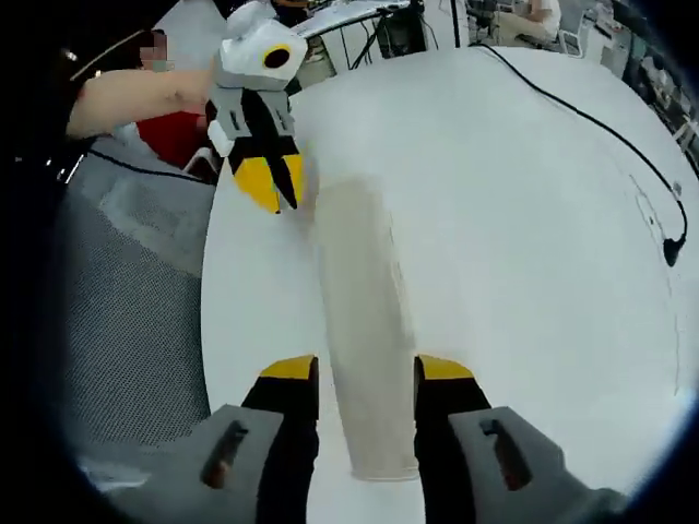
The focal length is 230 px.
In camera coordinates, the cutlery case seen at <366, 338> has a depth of 172 mm.
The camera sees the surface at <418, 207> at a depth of 202 mm.
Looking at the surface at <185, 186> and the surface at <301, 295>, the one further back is the surface at <185, 186>.
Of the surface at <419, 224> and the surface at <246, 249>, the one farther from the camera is the surface at <246, 249>.
